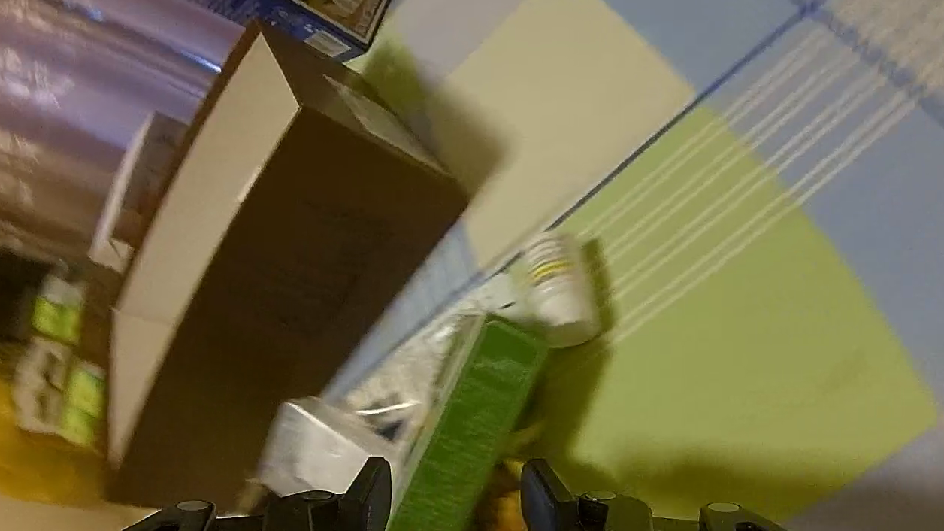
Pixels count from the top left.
Jaw opening for the small white bottle in cm?
2.8 centimetres
Camera-to-small white bottle range in cm?
23.2 centimetres
From the camera, how far is the brown box in cm?
27.8 centimetres
How far does the small white bottle extend at its longest in cm?
5.3 centimetres
Depth to the green carton, please. Report lengths in cm.
21.6 centimetres
